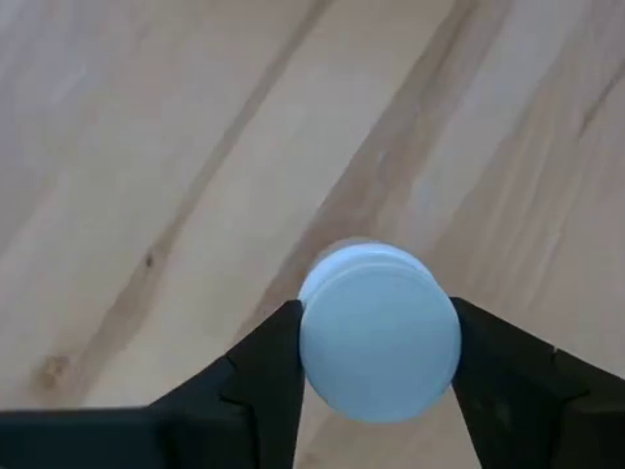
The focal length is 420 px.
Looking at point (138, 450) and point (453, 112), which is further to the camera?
point (453, 112)

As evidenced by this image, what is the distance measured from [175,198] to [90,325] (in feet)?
0.20

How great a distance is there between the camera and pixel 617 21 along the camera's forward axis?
0.18 meters

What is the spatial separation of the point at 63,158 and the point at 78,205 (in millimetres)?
20

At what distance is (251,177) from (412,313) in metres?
0.11

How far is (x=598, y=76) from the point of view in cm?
17.6

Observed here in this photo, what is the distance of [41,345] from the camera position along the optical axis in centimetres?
17.3

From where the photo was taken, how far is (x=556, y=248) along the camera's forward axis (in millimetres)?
175

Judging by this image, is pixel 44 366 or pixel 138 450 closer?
pixel 138 450

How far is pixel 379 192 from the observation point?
175 millimetres

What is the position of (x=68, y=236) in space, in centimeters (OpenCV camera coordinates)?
(-9.8, 0.1, 17.4)

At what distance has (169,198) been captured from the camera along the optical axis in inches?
6.87

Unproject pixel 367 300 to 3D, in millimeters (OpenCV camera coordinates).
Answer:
(12, 14, 88)

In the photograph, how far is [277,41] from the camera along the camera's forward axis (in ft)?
0.58

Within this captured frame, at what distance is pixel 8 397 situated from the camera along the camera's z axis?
0.17 metres

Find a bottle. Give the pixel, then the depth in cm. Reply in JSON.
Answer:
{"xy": [379, 331], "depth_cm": 8.8}

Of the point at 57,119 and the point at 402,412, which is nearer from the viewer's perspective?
the point at 402,412

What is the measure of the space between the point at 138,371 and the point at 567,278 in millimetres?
184
